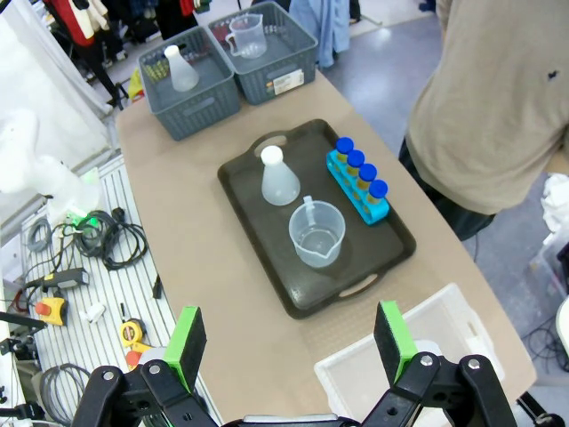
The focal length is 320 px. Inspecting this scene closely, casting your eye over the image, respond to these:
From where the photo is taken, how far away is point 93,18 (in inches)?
51.79

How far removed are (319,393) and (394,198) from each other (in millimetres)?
427

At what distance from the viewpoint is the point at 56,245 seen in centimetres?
88.4

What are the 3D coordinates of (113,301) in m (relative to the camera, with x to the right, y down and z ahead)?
(-0.481, 0.229, 0.801)

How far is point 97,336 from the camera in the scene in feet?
2.510

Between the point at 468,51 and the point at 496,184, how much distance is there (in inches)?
11.36

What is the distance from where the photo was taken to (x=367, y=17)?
2348 mm

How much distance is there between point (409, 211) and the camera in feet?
2.156

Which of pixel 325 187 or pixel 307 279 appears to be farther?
pixel 325 187

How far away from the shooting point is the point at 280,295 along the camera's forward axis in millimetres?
589

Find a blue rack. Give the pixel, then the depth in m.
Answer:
(358, 190), 0.623 m

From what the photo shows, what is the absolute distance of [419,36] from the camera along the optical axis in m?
2.205

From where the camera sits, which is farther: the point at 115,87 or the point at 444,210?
the point at 115,87

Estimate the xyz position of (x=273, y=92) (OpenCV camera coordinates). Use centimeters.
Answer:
(-3.1, -33.5, 81.3)

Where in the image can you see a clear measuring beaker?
(316, 234)

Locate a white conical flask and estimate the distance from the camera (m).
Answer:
[278, 179], 0.623 m

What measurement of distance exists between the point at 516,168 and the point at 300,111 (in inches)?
21.05

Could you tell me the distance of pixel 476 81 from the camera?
1.568 feet

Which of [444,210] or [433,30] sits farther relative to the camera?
[433,30]

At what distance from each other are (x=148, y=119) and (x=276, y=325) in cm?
68.3

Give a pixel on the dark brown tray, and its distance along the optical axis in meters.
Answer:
(258,209), 0.698 meters
